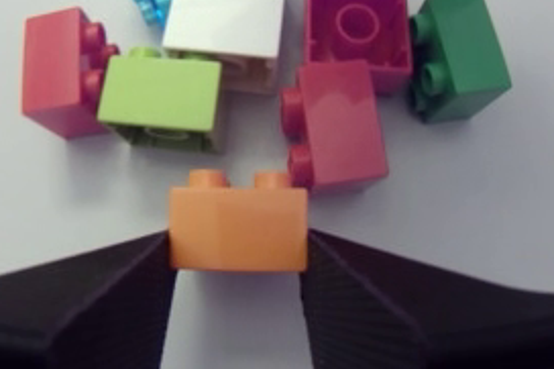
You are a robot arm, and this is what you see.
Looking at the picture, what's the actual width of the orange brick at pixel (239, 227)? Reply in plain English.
The orange brick at pixel (239, 227) is approximately 19 mm in width.
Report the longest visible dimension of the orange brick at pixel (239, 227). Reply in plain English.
The longest measurement of the orange brick at pixel (239, 227) is around 32 mm.
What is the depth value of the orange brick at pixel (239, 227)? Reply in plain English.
The depth at the orange brick at pixel (239, 227) is 104 mm.
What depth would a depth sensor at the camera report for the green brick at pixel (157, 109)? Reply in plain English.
The estimated depth of the green brick at pixel (157, 109) from the camera is 119 mm.
